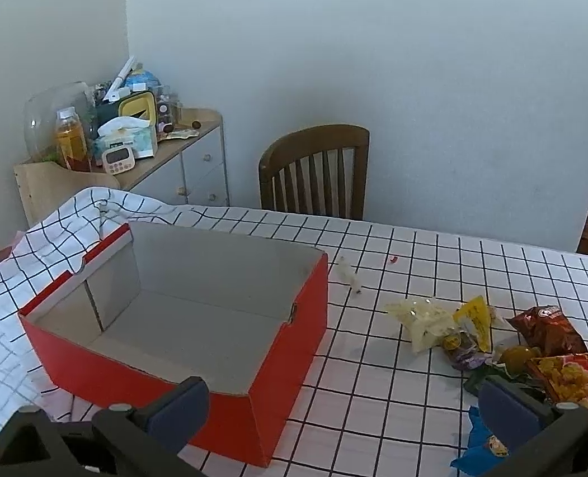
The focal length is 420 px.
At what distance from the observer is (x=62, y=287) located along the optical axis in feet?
1.391

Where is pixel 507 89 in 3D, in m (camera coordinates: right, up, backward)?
(0.628, 0.472, -1.099)

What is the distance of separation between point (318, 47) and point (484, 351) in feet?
3.432

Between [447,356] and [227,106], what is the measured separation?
1.141 metres

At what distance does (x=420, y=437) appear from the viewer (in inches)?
13.92

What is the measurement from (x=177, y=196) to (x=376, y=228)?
0.622 meters

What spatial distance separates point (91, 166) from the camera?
0.911 metres

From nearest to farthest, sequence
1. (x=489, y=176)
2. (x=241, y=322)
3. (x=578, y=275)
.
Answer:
1. (x=241, y=322)
2. (x=578, y=275)
3. (x=489, y=176)

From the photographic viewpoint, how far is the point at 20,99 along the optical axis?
0.874 meters

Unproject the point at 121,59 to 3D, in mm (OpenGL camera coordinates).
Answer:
(-604, 623, -1266)

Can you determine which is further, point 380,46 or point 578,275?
point 380,46

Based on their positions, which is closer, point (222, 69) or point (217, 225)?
point (217, 225)

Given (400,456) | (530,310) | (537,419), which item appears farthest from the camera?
(530,310)

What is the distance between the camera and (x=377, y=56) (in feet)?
3.798

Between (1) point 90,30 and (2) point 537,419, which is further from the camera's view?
(1) point 90,30

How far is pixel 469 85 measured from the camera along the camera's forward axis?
1128mm

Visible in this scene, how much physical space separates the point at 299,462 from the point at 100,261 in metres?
0.333

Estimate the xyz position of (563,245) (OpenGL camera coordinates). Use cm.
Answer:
(96.0, -0.5, -128.4)

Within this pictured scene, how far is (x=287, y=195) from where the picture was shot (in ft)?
3.887

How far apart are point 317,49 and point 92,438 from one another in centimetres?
127.6

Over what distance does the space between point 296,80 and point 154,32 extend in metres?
0.533

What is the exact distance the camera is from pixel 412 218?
138.7 cm

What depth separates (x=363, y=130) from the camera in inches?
49.72
